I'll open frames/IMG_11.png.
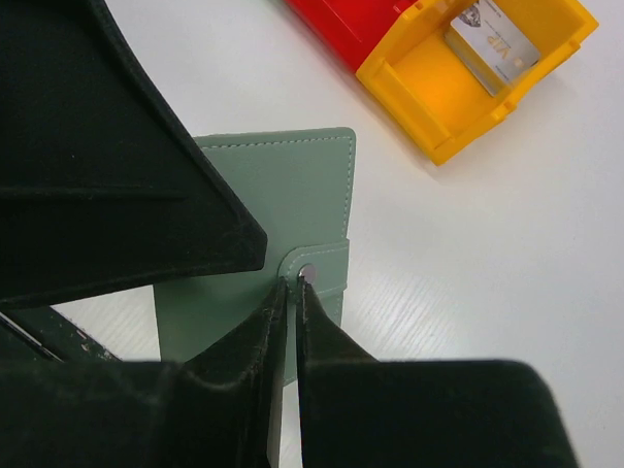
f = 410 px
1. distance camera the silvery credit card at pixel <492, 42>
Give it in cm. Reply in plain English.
Along the camera's viewing axis, the silvery credit card at pixel <492, 42> is 40.7 cm out.
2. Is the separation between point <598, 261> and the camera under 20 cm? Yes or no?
no
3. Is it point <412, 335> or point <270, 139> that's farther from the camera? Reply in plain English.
Depth comparison of point <412, 335> and point <270, 139>: the farther is point <412, 335>.
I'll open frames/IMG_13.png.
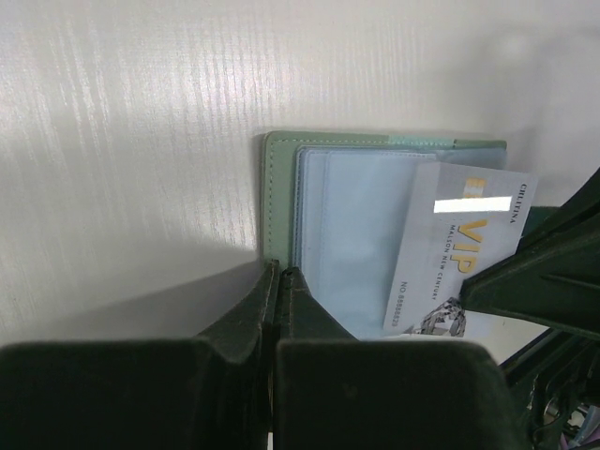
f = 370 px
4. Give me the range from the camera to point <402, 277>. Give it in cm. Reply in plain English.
Point <402, 277> lies at roughly 17.1 cm from the camera.
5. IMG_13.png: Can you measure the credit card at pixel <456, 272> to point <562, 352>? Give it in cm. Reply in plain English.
In the real scene, the credit card at pixel <456, 272> and point <562, 352> are separated by 26.9 cm, point to point.
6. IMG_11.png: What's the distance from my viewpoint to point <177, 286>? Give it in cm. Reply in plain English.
Relative to the camera, point <177, 286> sits at a depth of 13.6 cm.
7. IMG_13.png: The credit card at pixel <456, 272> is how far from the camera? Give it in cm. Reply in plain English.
Judging by eye, the credit card at pixel <456, 272> is 17.2 cm from the camera.
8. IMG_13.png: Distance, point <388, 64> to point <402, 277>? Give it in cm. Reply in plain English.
The direct distance between point <388, 64> and point <402, 277> works out to 9.8 cm.
